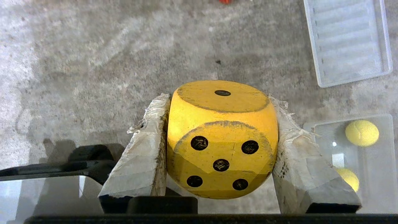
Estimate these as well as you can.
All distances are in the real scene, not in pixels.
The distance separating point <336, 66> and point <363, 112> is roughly 14.5 cm.
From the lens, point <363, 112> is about 52.6 cm away.
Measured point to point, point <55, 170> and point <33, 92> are 37.4 cm apart.
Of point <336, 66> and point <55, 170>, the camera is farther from point <336, 66>.
